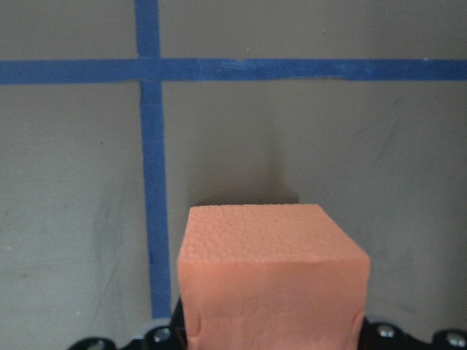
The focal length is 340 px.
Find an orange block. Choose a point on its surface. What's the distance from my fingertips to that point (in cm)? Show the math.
Where the fingertips would meet: pixel (260, 298), depth ≈ 16.0 cm
Orange block: pixel (273, 277), depth ≈ 10.5 cm
Ahead = object depth - fingertip depth = 10.5 - 16.0 = -5.5 cm
Right of the fingertips ≈ 0.0 cm
Down from the fingertips ≈ -2.6 cm
Distance = √(ahead² + right² + down²) = √((-5.5)² + 0.0² + (-2.6)²) = 6.1 cm
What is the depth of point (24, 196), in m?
0.15
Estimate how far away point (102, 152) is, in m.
0.15
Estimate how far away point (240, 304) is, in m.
0.11
